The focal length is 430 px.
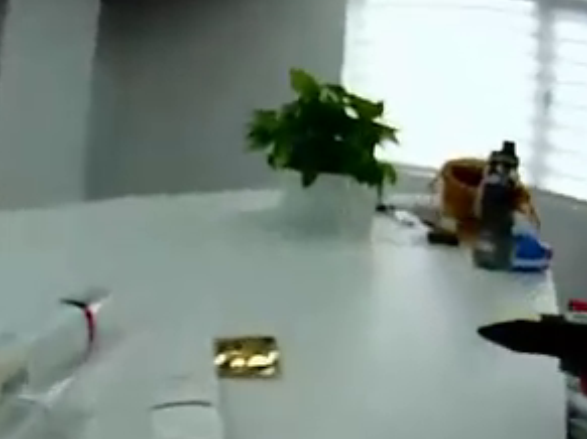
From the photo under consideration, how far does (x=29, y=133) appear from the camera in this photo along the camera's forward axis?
233.0 centimetres

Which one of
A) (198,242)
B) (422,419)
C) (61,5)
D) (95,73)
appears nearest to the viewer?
(422,419)

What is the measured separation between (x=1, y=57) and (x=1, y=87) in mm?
201

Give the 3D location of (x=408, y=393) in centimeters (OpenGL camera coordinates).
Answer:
(9.1, -13.1, -30.3)

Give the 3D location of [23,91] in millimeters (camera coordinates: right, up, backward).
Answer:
(-1668, 882, -2240)

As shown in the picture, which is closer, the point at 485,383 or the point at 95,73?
the point at 485,383

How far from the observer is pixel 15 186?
90.20 inches

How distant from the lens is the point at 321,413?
0.266 m

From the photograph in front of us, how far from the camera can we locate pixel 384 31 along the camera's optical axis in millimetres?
2330

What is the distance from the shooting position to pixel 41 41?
227.5 cm

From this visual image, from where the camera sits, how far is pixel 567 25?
1780 millimetres

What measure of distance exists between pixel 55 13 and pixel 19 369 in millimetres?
2934

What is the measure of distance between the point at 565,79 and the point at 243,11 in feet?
6.936

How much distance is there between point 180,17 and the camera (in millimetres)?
3090

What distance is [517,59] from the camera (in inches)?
77.14

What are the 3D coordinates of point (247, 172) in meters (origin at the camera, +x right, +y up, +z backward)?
(-0.305, 0.319, -2.847)

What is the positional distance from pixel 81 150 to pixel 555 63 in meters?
2.976

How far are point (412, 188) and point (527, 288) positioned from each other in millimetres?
1695

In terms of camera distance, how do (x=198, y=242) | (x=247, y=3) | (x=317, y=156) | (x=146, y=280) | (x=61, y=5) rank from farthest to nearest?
(x=247, y=3)
(x=61, y=5)
(x=317, y=156)
(x=198, y=242)
(x=146, y=280)

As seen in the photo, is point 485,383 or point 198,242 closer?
point 485,383

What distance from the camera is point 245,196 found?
146.4cm

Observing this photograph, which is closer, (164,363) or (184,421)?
(184,421)

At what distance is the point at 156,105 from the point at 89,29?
34.54 inches
